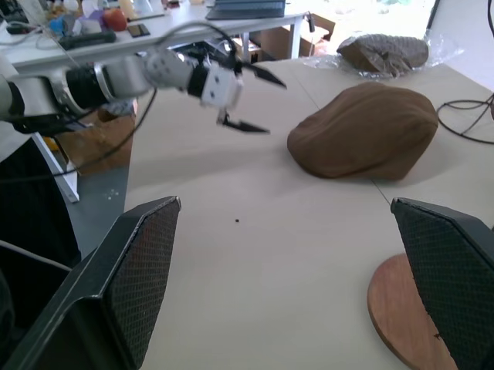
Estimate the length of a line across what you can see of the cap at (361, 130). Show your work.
Physical size ≈ 22.1 cm
Endpoints: (294, 128), (435, 133)
Size in the image = √((435 − 294)² + (133 − 128)²) = 141 px
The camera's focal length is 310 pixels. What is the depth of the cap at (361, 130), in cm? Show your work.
Distance = focal length × physical size ÷ size in the image = 310 × 22.1 ÷ 141 = 48.6 cm
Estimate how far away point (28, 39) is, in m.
1.211
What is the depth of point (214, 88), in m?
0.421
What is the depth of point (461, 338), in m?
0.068
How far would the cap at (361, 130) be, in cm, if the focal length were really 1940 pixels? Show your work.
Distance = focal length × physical size ÷ size in the image = 1940 × 22.1 ÷ 141 = 304.1 cm
